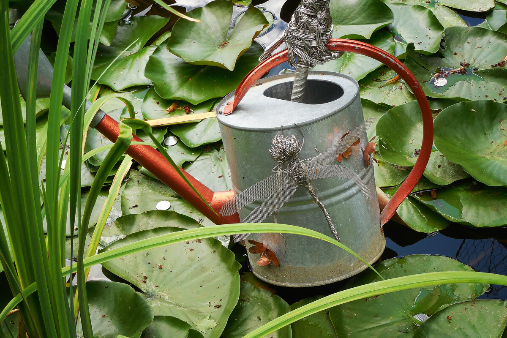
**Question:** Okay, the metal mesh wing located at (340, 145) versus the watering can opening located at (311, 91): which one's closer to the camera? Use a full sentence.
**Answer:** Between the metal mesh wing located at (340, 145) and the watering can opening located at (311, 91), the one closer to the camera is the metal mesh wing.

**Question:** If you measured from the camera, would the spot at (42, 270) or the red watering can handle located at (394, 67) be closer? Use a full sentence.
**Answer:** Looking at the spot at (42, 270) and the red watering can handle located at (394, 67), the camera sits closer to the spot at (42, 270).

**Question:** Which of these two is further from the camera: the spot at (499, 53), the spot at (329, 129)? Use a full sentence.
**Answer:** Comparing the spot at (329, 129) and the spot at (499, 53), the more distant object is the spot at (499, 53).

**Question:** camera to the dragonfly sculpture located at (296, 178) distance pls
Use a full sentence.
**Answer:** In camera coordinates, the dragonfly sculpture located at (296, 178) has a depth of 69 cm.

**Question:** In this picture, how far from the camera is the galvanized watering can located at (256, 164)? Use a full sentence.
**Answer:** The depth of the galvanized watering can located at (256, 164) is 73 cm.

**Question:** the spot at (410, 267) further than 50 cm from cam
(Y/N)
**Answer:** Y

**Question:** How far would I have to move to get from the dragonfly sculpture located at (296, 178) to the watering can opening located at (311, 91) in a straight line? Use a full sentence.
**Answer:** The dragonfly sculpture located at (296, 178) and the watering can opening located at (311, 91) sit about 19 cm from each other.

